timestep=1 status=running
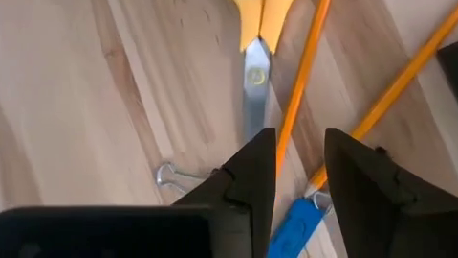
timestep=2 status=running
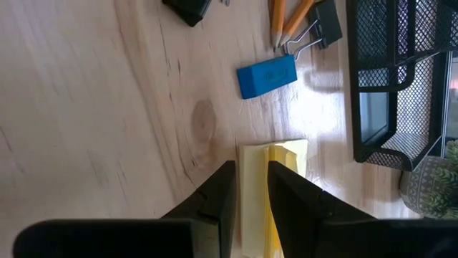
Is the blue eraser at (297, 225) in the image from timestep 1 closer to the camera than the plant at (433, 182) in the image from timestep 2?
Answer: Yes
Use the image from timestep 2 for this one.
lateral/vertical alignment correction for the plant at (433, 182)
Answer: 10 inches right; 5 inches down
